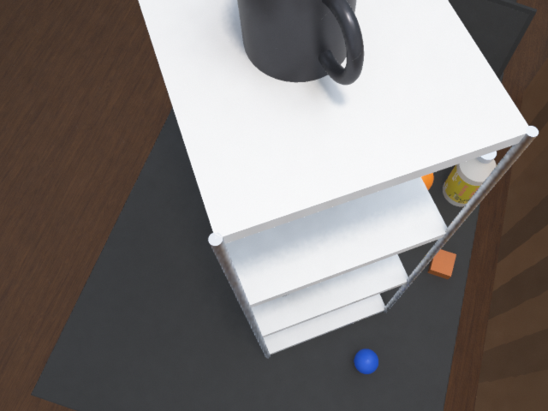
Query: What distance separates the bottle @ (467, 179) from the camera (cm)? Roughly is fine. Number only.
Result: 83
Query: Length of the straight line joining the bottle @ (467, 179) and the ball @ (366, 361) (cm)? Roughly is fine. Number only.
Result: 35
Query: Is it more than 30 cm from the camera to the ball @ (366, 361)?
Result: Yes.
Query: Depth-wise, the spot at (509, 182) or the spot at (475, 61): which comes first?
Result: spot at (475, 61)
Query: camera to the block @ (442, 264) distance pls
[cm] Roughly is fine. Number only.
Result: 86
